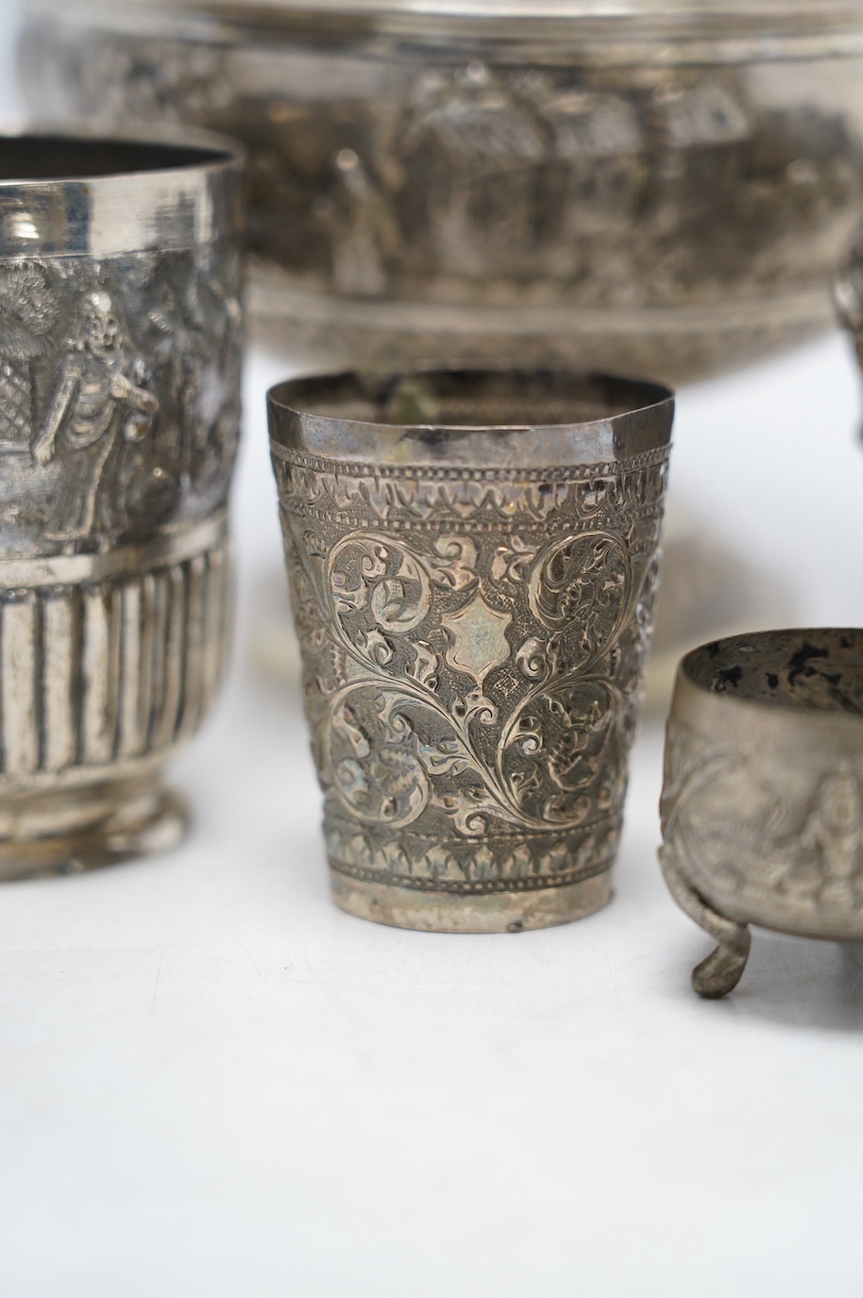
lens-to-silver mug located at <471, 631> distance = 0.478 meters.
less depth (the surface at <847, 166> vs the mug rim located at <470, 436>) = The mug rim located at <470, 436>.
Euclidean the mug rim located at <470, 436>–the silver mug located at <471, 631> = 0.031 meters.
the surface at <606, 305> depth estimate = 0.574 meters.
front-most of the surface at <359, 325>, the surface at <603, 975> = The surface at <603, 975>.
3D distance between the surface at <603, 975> and the surface at <606, 305> = 0.147 meters.
